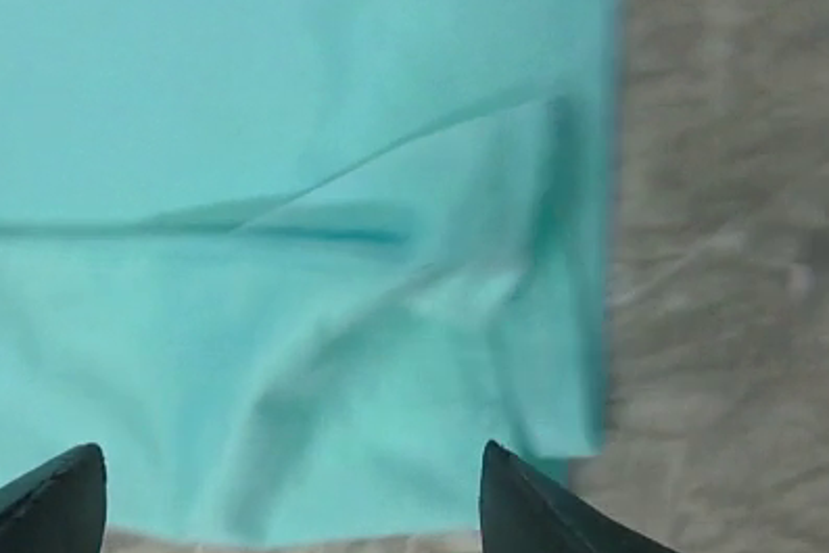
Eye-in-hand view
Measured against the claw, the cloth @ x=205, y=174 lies left.
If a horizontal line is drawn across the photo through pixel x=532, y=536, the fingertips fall above it.
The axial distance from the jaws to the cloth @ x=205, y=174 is 12cm.
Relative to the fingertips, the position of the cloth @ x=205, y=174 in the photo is higher.
